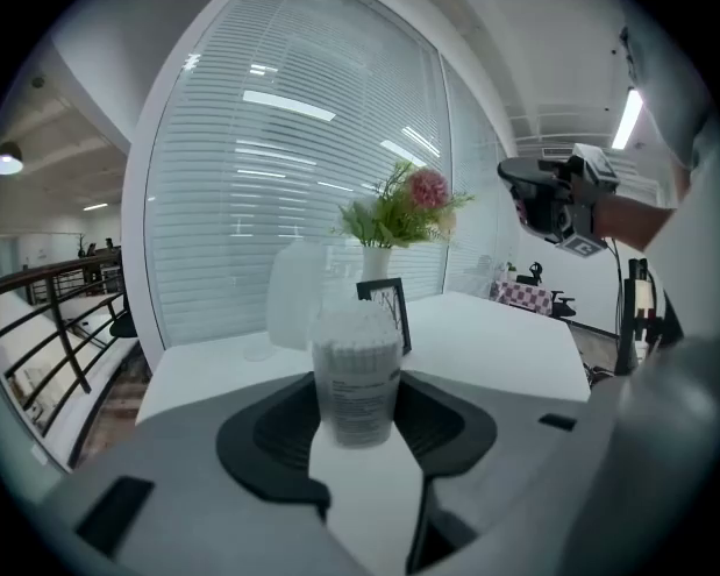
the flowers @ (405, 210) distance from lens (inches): 10.4
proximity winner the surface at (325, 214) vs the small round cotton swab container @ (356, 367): small round cotton swab container @ (356, 367)
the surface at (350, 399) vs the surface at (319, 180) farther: surface at (319, 180)
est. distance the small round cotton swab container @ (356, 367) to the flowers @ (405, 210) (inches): 10.4
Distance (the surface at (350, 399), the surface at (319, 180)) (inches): 19.3
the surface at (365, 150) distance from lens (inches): 18.7
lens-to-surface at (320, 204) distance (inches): 17.0
